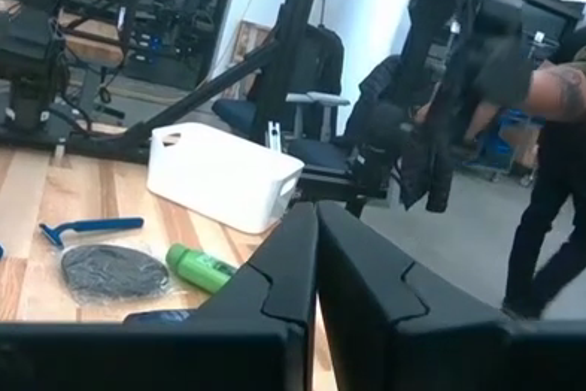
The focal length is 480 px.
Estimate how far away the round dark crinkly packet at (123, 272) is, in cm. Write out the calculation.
Physical span ≈ 9.6 cm
Endpoints: (63, 272), (167, 272)
Span in the image = 167 - 63 = 104 px
Depth = focal length × physical span / span in the image = 480 × 9.6 / 104 = 44.3 cm
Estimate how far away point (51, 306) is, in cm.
39.1
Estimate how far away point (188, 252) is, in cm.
49.3
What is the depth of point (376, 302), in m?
0.064
